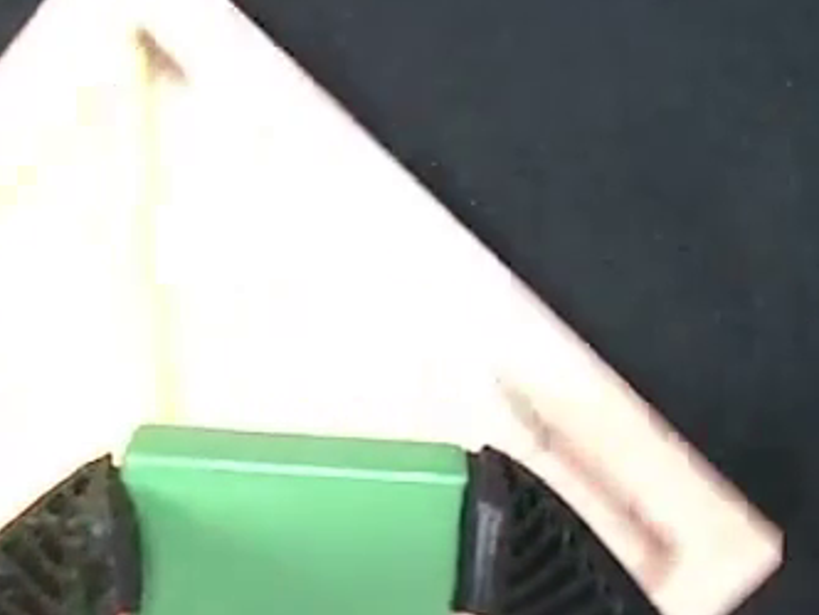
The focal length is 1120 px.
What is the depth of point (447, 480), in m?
0.120
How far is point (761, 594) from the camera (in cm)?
17.0
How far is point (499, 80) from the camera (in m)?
0.152
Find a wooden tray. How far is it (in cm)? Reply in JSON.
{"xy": [635, 487], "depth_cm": 15.9}
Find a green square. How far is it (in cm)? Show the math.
Location: (292, 598)
Edge pixels: (144, 577), (451, 597)
Span in pixels = √((451 − 144)² + (597 − 577)²) = 308 px
Real span ≈ 3.5 cm
Distance from the camera = focal length × real span ÷ span in pixels = 1120 × 3.5 ÷ 308 = 12.7 cm
